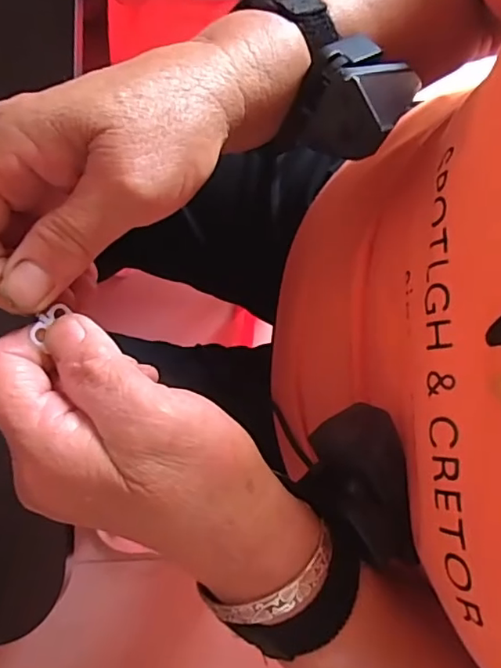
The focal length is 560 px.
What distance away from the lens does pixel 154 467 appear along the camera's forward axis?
17.1cm

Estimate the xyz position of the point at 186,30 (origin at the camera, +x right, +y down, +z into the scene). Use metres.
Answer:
(-0.075, -0.350, 0.622)

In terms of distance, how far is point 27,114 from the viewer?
17.7 cm

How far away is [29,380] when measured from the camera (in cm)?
18.3

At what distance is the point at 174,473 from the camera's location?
174mm

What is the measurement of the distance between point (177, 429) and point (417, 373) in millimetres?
98

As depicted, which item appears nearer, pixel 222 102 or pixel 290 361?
pixel 222 102

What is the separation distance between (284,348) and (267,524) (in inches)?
7.57

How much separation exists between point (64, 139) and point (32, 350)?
74 millimetres

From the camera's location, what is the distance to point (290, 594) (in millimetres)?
201

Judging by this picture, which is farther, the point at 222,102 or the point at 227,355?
the point at 227,355

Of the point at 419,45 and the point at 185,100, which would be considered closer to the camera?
the point at 185,100

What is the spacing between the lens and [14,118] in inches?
6.94

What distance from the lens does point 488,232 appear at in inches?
7.56

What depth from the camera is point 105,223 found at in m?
0.187

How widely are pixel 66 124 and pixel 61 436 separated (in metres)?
0.101

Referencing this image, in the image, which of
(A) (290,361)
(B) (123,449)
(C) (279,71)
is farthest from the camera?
(A) (290,361)

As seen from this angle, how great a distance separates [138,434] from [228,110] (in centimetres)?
12.5

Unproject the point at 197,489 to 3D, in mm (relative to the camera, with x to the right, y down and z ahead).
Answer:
(-17, 49, 179)

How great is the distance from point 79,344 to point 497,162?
0.506 feet

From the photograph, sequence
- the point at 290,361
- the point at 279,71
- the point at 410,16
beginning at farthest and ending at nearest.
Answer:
the point at 290,361 > the point at 410,16 > the point at 279,71

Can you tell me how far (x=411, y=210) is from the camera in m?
0.247

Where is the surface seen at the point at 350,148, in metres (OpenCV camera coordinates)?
(0.039, -0.074, 0.222)
